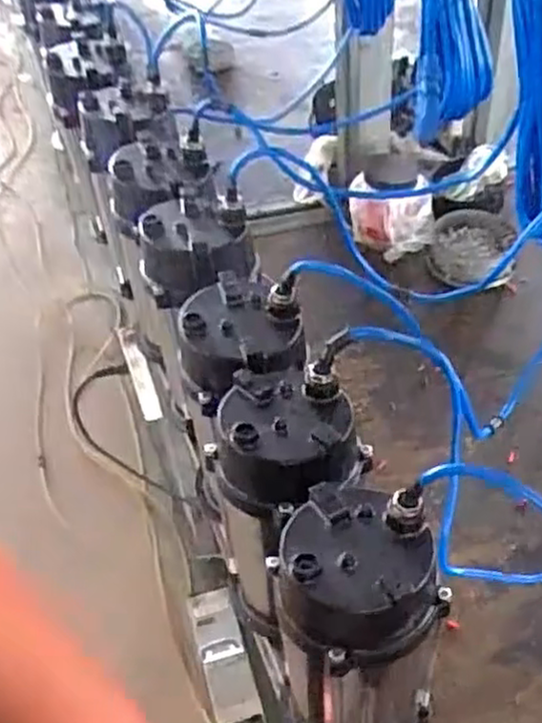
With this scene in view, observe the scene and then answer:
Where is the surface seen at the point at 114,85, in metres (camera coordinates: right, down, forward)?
(-0.187, -0.335, 1.081)

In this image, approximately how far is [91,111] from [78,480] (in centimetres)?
131.5

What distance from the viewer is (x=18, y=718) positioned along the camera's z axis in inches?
15.43

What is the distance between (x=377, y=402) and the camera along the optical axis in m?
1.027

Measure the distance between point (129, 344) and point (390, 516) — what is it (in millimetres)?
919

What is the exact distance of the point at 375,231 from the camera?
3.974ft

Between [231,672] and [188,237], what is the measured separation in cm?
92.3

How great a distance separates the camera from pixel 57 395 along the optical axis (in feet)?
7.360

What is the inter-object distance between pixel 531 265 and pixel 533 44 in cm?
51.9

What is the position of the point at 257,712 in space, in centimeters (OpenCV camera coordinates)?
(-3.2, 68.3, 132.7)

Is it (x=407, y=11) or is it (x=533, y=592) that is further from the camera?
(x=407, y=11)

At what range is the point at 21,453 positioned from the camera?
222.9cm

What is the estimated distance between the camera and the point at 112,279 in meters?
2.524

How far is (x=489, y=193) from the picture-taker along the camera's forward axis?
1.261 meters

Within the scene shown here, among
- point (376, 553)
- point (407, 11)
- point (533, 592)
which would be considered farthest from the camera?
point (407, 11)

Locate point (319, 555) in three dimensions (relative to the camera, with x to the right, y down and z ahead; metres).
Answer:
(0.034, 0.139, 0.498)

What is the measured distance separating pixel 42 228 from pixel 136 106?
186.6cm

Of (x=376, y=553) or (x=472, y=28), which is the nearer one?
(x=376, y=553)

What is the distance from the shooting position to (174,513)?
1757 millimetres

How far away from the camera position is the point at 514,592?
768mm

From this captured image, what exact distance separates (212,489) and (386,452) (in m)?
0.227

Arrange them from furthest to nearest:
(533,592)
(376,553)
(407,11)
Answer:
(407,11)
(533,592)
(376,553)
